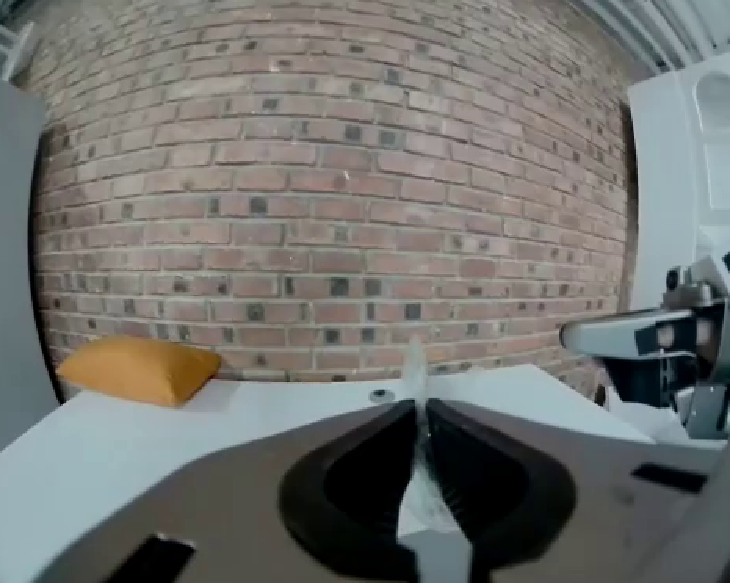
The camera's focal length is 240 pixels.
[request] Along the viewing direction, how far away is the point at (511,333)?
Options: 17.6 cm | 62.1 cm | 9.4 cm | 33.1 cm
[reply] 62.1 cm
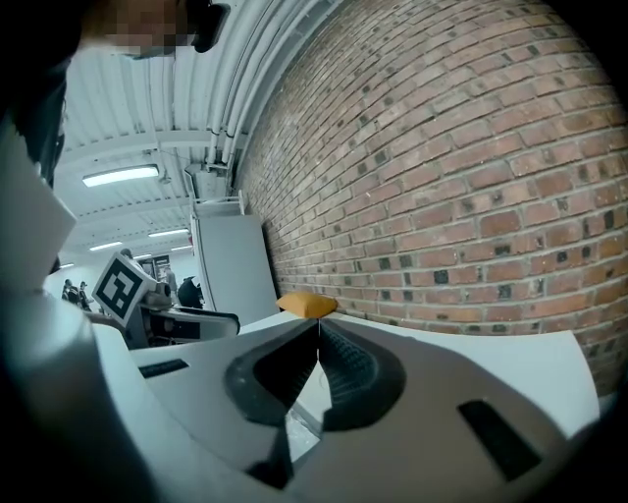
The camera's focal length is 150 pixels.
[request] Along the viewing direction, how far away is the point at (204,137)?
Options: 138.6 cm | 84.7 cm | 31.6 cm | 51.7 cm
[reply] 138.6 cm
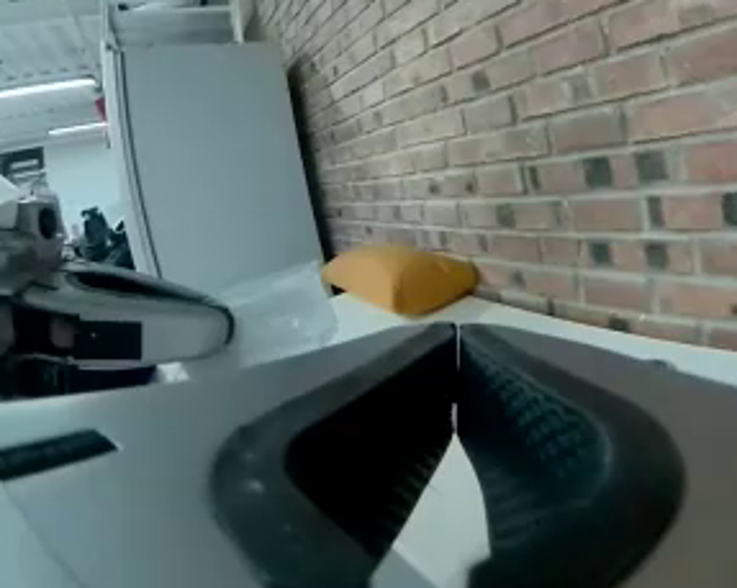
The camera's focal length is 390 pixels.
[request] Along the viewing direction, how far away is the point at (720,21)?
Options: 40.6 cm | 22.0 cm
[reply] 22.0 cm
